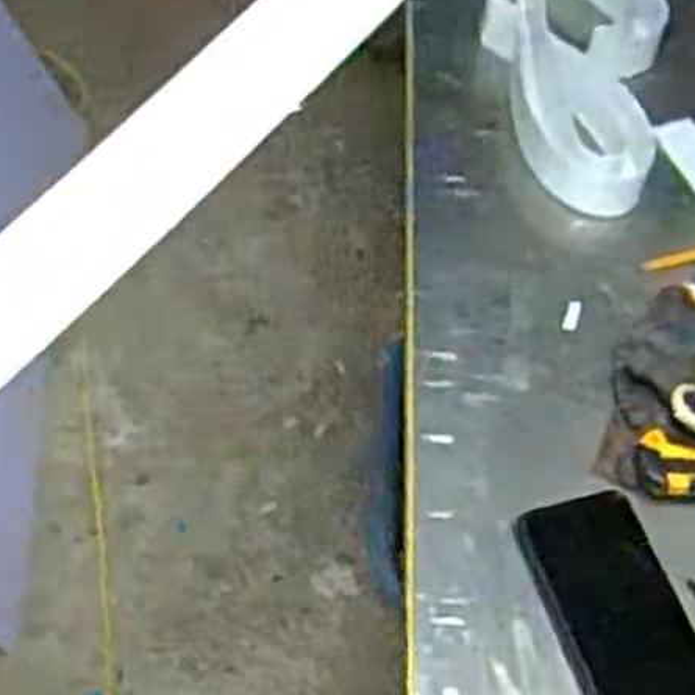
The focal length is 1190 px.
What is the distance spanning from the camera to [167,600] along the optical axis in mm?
1496

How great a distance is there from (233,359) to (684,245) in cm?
93.0

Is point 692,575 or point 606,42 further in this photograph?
point 606,42

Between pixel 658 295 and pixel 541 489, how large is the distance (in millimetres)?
196

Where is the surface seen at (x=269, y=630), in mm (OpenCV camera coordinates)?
(-98, 355, 1471)

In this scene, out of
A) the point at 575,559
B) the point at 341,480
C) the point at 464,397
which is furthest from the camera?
the point at 341,480

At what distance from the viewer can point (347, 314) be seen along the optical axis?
5.872ft

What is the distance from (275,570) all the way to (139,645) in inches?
7.69

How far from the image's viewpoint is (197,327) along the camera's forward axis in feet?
5.806

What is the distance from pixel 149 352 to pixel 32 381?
0.188 meters

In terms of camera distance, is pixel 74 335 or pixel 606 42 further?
pixel 74 335

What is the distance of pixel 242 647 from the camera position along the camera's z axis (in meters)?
1.460

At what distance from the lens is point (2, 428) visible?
5.179 ft

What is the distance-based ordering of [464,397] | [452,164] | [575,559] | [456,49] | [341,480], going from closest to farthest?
[575,559], [464,397], [452,164], [456,49], [341,480]

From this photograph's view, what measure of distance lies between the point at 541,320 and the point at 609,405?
88mm

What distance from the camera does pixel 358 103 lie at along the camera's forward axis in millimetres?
1919

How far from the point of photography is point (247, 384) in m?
1.712

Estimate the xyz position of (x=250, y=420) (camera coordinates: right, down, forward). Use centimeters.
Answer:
(-13.6, 10.5, 167.6)

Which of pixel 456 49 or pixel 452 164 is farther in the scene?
pixel 456 49

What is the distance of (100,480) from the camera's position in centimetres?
157.6

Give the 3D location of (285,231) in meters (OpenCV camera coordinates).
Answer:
(-0.097, -0.176, 1.867)

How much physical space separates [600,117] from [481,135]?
0.099m

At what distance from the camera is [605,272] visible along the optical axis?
0.917 metres
